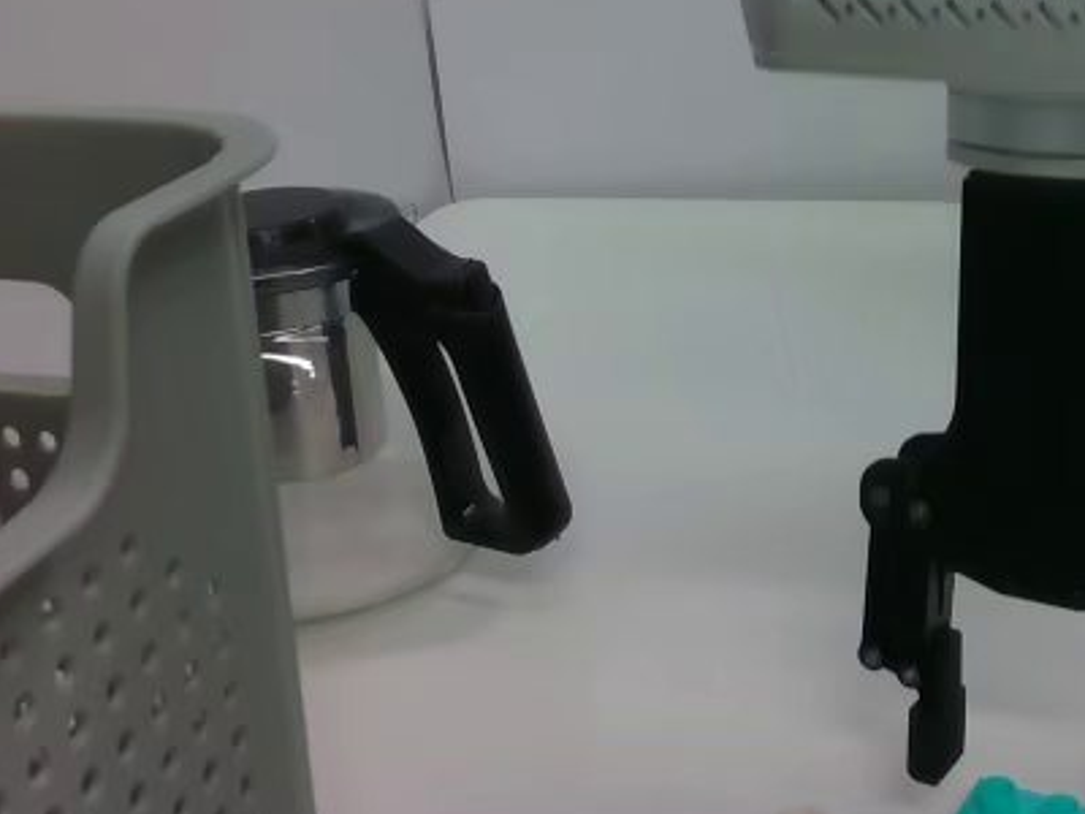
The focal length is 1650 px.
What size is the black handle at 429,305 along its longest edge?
106 mm

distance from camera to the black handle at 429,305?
472 mm

